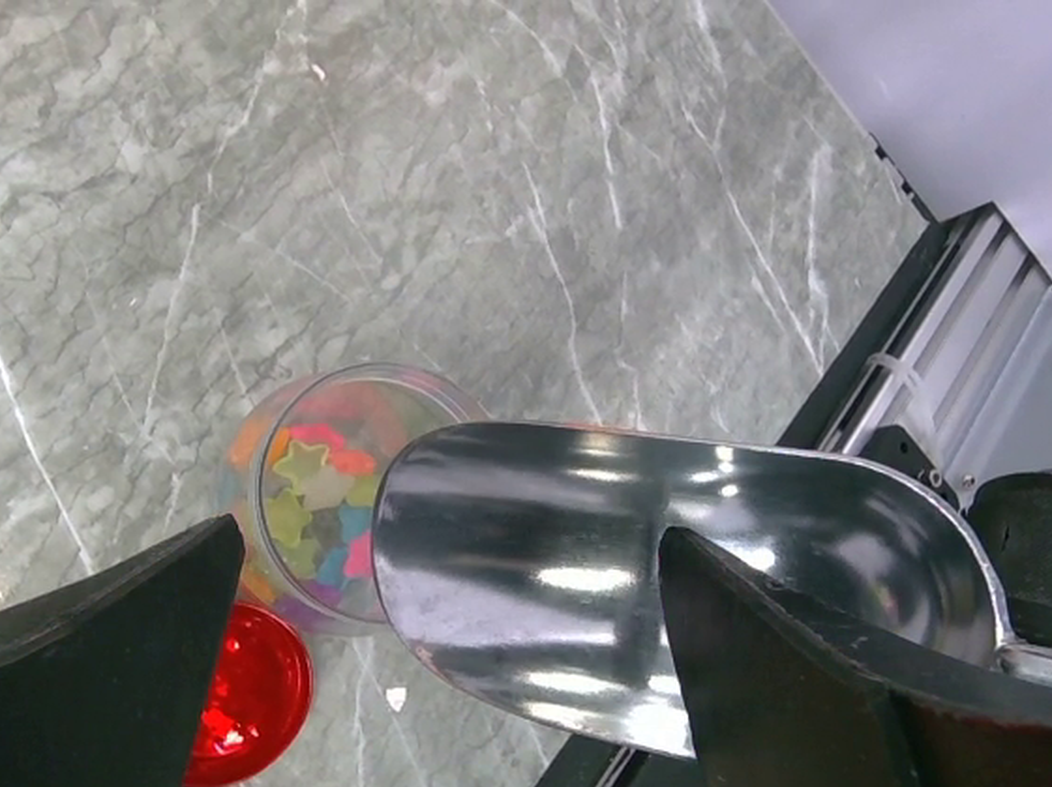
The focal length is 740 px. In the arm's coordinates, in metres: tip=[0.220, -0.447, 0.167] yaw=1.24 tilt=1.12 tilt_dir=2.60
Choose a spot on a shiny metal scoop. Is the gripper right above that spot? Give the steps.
Shiny metal scoop: pixel (518, 533)
Going straight down, the gripper lands at: (437, 543)
Gap right in the picture ≈ 0.013 m
Gap up in the picture ≈ 0.001 m
Picture right, in the arm's axes = (cos(yaw), sin(yaw)) = (cos(1.24), sin(1.24)) = (0.325, 0.946)
Picture up, in the arm's axes = (-sin(yaw), cos(yaw)) = (-0.946, 0.325)
Move = gap right × picture right + gap up × picture up = 0.013 × (0.325, 0.946) + 0.001 × (-0.946, 0.325) = (0.003, 0.013) m
Goal = tip + move = (0.220, -0.447) + (0.003, 0.013) = (0.223, -0.434) m
Length of the move = √(0.003² + 0.013²) = 0.013 m
Lined up (within 0.02 m)? 0.013 < 0.02, so yes
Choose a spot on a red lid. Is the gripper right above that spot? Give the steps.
Red lid: pixel (259, 701)
Going straight down, the gripper lands at: (437, 543)
Gap right in the picture ≈ -0.016 m
Gap up in the picture ≈ -0.049 m
Picture right, in the arm's axes = (cos(yaw), sin(yaw)) = (cos(1.24), sin(1.24)) = (0.325, 0.946)
Picture up, in the arm's axes = (-sin(yaw), cos(yaw)) = (-0.946, 0.325)
Move = gap right × picture right + gap up × picture up = -0.016 × (0.325, 0.946) + (-0.049) × (-0.946, 0.325) = (0.041, -0.031) m
Goal = tip + move = (0.220, -0.447) + (0.041, -0.031) = (0.261, -0.478) m
Length of the move = √(0.041² + (-0.031)²) = 0.051 m
Lined up (within 0.02 m)? 0.051 ≥ 0.02, so no
